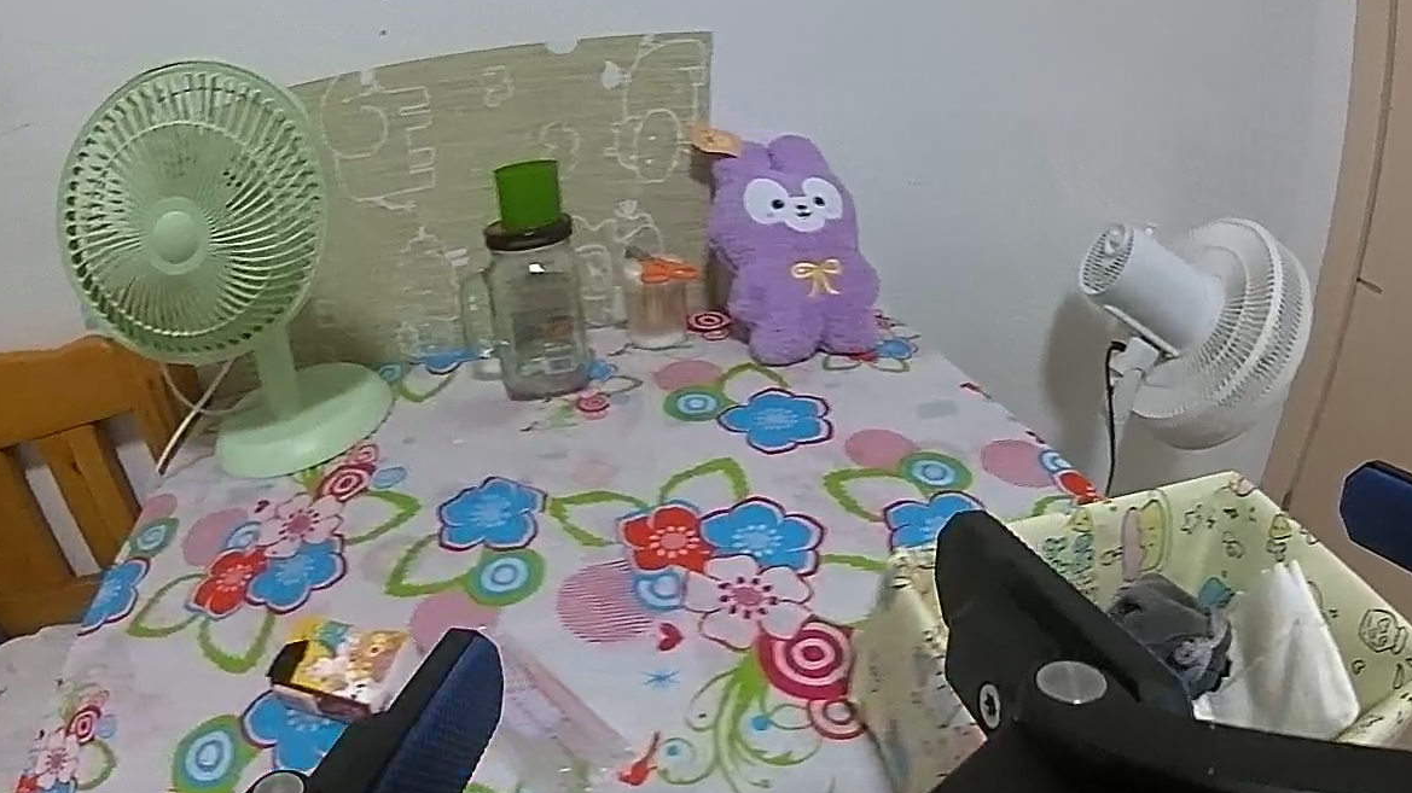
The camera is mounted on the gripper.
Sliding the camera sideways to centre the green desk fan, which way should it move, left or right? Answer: Left
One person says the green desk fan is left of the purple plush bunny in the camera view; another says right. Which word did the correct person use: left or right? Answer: Left
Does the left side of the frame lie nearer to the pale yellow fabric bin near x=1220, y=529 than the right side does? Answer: No
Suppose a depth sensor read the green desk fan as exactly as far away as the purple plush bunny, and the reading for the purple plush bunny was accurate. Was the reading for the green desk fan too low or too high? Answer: Too high
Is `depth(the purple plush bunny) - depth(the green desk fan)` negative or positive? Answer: Positive
